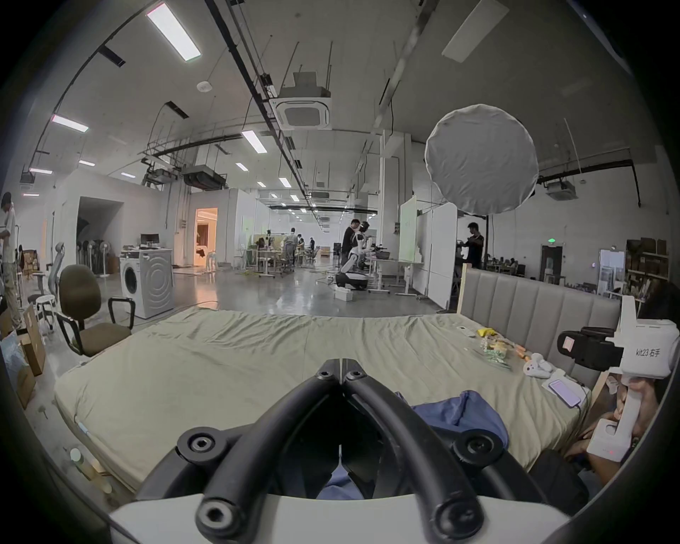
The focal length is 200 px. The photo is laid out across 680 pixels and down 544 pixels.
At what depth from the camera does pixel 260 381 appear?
552 mm

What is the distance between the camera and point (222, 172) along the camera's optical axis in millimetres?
6238

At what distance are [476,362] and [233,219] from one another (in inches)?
297.24

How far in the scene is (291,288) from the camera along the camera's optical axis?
426.9 centimetres

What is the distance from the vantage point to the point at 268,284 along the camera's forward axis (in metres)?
4.470

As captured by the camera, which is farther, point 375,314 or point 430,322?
point 375,314

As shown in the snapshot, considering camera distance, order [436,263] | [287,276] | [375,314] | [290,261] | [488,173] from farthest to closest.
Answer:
[290,261], [287,276], [436,263], [375,314], [488,173]

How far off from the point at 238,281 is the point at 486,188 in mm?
5069

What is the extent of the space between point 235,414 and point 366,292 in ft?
12.714

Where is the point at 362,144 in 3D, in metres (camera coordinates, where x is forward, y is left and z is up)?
(6.355, -0.805, 4.664)

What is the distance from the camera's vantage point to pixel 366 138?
597.0 centimetres

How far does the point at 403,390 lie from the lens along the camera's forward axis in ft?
1.826

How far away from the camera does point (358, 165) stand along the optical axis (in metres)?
7.035

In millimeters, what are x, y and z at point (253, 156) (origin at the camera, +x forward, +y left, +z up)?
(6403, 3292, 4426)

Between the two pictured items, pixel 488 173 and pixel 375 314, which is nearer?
pixel 488 173

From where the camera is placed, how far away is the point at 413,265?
178.51 inches

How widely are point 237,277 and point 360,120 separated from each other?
591.6 centimetres

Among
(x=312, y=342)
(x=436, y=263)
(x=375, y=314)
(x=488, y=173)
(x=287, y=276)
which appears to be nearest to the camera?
(x=312, y=342)

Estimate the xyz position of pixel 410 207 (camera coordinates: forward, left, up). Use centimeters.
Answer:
(426.2, -160.1, 150.3)

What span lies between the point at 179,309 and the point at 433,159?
3.398m

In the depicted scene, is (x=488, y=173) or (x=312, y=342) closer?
(x=312, y=342)

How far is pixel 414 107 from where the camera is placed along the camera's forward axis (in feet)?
13.094

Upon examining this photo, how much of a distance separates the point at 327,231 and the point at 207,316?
6629 millimetres
